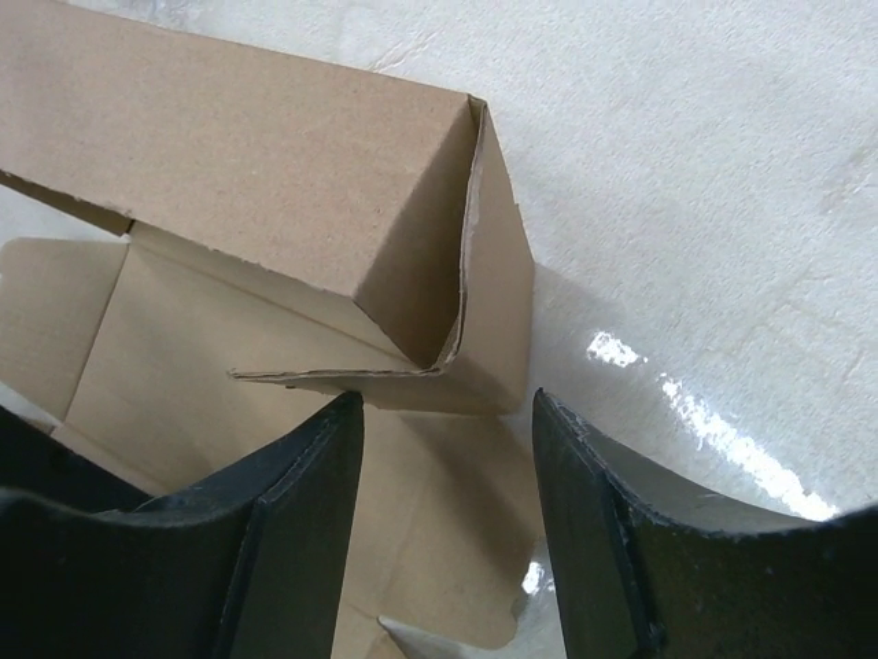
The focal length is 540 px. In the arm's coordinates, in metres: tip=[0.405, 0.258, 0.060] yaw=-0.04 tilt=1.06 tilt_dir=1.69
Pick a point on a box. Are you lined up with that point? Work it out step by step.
Box: pixel (312, 218)
Where the gripper would land, going straight down: (455, 404)
Offset right in the image ≈ -0.007 m
Offset up in the image ≈ 0.031 m
Image right, in the arm's axes = (cos(yaw), sin(yaw)) = (cos(-0.04), sin(-0.04)) = (0.999, -0.040)
Image up, in the arm's axes = (-sin(yaw), cos(yaw)) = (0.040, 0.999)
Move = offset right × image right + offset up × image up = -0.007 × (0.999, -0.040) + 0.031 × (0.040, 0.999) = (-0.006, 0.031) m
Goal = tip + move = (0.405, 0.258) + (-0.006, 0.031) = (0.399, 0.289) m
Length of the move = √((-0.006)² + 0.031²) = 0.032 m
Lined up (within 0.02 m)? 0.032 ≥ 0.02, so no
